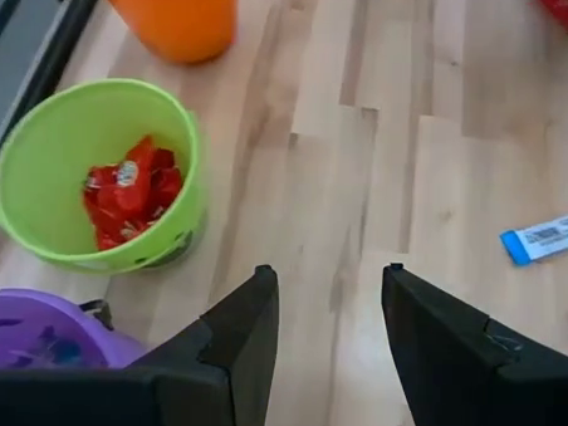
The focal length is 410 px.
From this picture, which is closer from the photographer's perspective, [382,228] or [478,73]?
[382,228]

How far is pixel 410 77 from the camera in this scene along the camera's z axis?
0.445m

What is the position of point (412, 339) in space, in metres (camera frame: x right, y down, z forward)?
(0.027, 0.027, 0.084)

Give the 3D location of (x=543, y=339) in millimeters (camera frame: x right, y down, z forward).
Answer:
(222, 109, 339)

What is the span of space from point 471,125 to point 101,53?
425 millimetres

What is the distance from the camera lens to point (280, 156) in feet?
1.371

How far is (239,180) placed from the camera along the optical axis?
1.348 feet

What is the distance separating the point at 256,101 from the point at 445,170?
0.692ft

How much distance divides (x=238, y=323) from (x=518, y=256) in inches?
14.26

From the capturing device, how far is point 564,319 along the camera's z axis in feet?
1.127

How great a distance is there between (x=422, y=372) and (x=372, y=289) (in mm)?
291

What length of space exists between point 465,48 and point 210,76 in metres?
0.292

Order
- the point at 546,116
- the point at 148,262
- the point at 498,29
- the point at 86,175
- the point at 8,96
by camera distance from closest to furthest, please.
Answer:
the point at 148,262 < the point at 86,175 < the point at 546,116 < the point at 498,29 < the point at 8,96

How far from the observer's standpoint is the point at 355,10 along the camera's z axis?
1.589 ft

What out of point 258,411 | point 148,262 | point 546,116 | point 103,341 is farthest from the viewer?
point 546,116

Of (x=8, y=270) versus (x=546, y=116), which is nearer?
(x=8, y=270)

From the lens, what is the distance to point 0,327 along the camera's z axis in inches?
11.05

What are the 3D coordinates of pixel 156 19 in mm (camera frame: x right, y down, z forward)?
(-118, -179, 378)

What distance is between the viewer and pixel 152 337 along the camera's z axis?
1.179 ft

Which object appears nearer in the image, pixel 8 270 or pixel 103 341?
pixel 103 341

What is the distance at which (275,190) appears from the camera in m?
0.405

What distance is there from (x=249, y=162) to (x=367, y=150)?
12.1 cm

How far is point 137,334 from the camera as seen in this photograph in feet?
1.186
